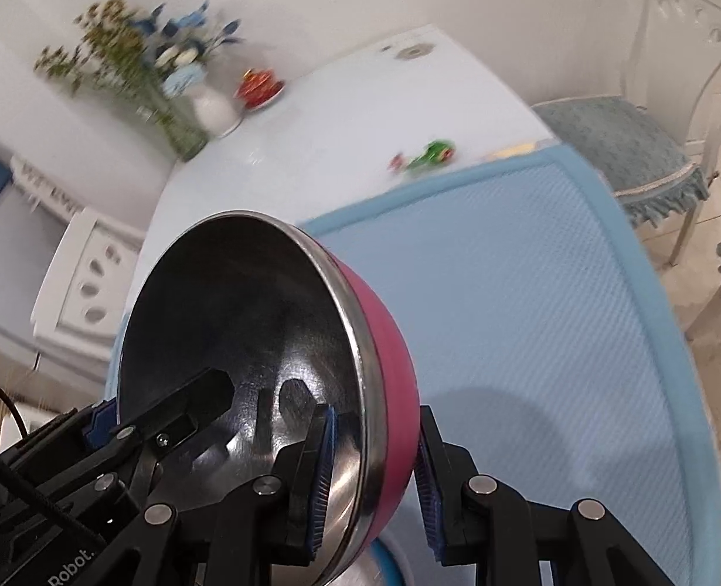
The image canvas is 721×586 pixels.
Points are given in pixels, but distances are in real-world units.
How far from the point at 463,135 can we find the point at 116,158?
0.788m

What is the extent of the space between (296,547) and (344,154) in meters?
0.526

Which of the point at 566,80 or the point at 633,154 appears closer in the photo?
the point at 633,154

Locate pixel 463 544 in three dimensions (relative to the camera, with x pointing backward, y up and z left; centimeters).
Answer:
(-5.6, -4.9, -2.0)

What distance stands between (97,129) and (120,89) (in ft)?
0.368

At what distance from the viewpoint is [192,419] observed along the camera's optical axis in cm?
10.9

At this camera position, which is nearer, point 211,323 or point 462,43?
point 211,323

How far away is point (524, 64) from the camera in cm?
78.4

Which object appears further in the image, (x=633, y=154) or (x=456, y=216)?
(x=633, y=154)

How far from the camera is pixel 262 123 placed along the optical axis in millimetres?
725

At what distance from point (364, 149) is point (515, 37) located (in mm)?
662

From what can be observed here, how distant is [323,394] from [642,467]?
235 millimetres

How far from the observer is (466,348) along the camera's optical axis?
283 mm

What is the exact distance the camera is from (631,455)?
0.183m

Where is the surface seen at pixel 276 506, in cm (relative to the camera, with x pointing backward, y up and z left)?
(-6.8, -4.6, 1.9)

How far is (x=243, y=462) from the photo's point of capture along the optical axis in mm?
135

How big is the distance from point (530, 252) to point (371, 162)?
26.6cm

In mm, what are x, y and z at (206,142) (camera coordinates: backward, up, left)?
(-831, 405, 403)

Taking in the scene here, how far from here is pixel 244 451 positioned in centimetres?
13.6

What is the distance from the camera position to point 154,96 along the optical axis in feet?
2.247

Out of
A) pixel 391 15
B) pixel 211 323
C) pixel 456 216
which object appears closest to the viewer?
pixel 211 323

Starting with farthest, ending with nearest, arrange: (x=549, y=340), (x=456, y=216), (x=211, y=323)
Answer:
(x=456, y=216) → (x=549, y=340) → (x=211, y=323)

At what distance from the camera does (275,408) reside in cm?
13.8
